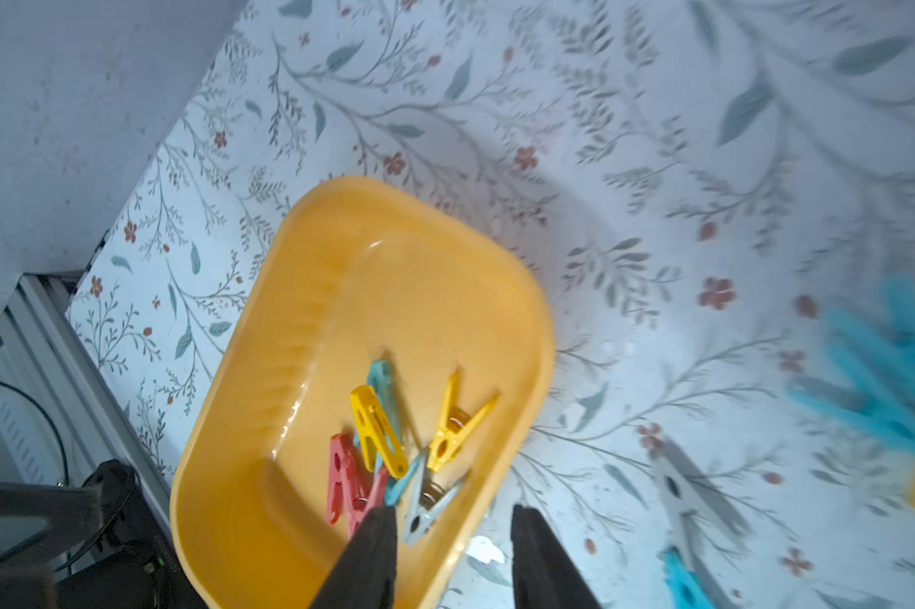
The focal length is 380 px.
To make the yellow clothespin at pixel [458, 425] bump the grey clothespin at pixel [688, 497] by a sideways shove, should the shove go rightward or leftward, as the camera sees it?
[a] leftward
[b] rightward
b
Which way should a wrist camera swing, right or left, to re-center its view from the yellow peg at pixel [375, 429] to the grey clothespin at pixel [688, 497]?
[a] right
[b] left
a
